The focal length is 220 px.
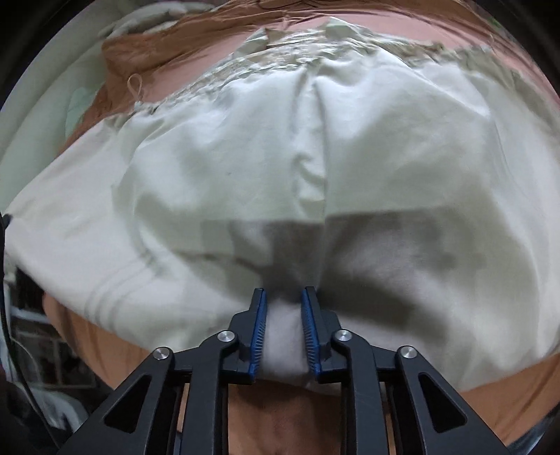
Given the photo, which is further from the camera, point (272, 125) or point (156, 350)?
point (272, 125)

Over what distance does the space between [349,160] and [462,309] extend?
0.363 feet

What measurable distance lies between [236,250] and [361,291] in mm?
76

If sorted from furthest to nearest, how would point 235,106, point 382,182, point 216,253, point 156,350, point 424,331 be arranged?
1. point 235,106
2. point 216,253
3. point 382,182
4. point 424,331
5. point 156,350

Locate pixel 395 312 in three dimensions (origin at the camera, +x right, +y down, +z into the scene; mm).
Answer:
(58, 36, 97)

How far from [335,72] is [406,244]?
181 mm

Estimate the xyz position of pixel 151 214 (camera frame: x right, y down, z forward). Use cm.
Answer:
(-10.5, -2.2, 14.8)

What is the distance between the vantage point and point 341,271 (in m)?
0.11

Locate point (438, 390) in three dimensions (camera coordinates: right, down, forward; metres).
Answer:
(0.054, 0.052, 0.047)

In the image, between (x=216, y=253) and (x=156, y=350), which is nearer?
(x=156, y=350)

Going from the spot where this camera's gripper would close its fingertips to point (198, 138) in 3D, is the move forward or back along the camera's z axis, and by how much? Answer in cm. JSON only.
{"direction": "forward", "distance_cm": 3.6}

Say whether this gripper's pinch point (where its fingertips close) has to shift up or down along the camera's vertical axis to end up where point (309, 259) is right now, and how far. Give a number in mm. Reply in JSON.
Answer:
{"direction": "up", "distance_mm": 27}

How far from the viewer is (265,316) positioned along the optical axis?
0.11 metres

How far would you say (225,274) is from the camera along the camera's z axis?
0.13 m

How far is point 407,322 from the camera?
0.09 m

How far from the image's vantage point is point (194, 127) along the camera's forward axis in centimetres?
17.4

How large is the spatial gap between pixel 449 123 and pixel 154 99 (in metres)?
0.51

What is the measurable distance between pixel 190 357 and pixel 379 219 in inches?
4.47

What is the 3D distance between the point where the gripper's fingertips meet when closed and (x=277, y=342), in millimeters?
28

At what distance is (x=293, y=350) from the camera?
0.341 feet

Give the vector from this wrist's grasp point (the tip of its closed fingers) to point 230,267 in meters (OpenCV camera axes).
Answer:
(-0.033, -0.021, 0.001)

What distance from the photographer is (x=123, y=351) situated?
0.15m

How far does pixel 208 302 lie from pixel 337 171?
4.47 inches

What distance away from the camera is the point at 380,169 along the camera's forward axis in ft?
0.38

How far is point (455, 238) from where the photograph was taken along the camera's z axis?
91 millimetres

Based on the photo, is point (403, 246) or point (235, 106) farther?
point (235, 106)

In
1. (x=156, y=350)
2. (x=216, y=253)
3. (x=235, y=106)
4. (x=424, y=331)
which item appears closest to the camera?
(x=156, y=350)
